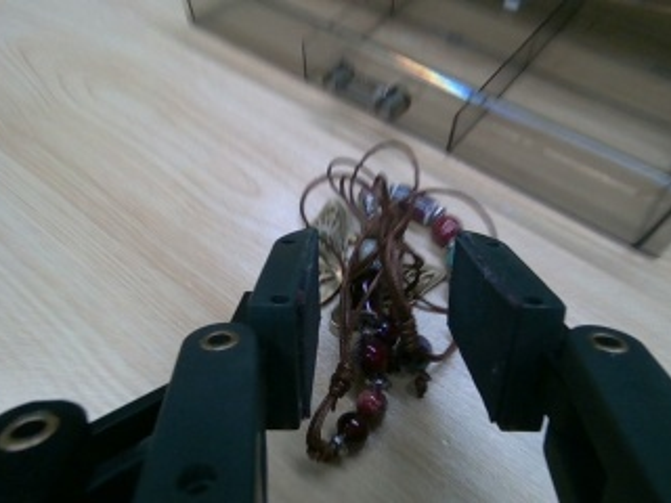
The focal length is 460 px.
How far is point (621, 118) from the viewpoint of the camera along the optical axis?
182 mm

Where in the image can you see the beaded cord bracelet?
(382, 315)

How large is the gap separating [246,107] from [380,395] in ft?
0.432

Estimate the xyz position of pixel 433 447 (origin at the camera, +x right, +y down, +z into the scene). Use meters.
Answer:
(0.024, 0.049, 0.113)

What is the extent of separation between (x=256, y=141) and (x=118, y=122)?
5.9 centimetres

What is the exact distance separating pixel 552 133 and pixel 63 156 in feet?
0.621

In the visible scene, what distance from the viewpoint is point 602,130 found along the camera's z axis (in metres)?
0.178

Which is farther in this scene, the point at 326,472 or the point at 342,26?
the point at 342,26

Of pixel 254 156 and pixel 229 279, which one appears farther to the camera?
pixel 254 156

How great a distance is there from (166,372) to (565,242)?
13.0 centimetres

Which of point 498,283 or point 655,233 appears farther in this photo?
point 655,233

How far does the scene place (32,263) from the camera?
0.147 metres

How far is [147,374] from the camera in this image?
125 millimetres

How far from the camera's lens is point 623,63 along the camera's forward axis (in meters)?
0.203

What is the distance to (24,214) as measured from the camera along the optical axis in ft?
0.521

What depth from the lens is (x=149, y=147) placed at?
178mm

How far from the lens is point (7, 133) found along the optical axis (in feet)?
0.604

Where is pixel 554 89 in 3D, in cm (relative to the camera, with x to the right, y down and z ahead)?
(9.5, -7.1, 19.4)
